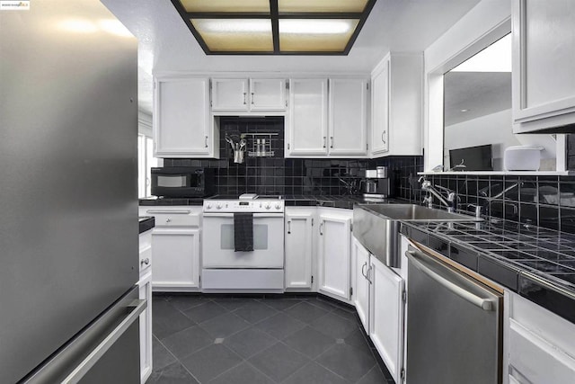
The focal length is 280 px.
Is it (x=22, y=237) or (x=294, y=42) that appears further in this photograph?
(x=294, y=42)

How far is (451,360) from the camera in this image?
0.94 m

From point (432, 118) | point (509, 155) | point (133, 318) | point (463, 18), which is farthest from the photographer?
point (432, 118)

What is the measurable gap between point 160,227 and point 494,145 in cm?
270

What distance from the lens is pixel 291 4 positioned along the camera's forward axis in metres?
1.60

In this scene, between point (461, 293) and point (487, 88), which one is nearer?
point (461, 293)

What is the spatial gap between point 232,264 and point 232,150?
128 centimetres

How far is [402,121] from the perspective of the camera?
7.59ft

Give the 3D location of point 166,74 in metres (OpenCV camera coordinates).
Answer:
(-1.21, -1.18, 2.76)

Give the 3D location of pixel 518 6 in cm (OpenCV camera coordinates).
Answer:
(88, -70, 105)

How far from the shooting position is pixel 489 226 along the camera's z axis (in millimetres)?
1286

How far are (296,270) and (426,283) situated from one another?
1.59m

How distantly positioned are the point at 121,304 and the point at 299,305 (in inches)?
74.2

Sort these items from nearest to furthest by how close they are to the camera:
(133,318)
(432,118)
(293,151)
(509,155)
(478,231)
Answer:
(133,318)
(478,231)
(509,155)
(432,118)
(293,151)

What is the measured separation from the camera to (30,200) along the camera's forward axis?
49 cm

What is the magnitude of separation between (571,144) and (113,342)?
177 cm

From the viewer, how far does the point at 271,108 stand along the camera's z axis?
2783 millimetres

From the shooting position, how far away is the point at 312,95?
277cm

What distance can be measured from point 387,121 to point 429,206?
0.81 meters

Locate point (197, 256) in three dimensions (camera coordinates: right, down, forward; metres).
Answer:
(-0.84, 0.60, 2.57)

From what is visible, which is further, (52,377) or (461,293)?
(461,293)

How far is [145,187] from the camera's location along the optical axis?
15.8 ft

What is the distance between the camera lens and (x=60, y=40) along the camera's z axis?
555mm
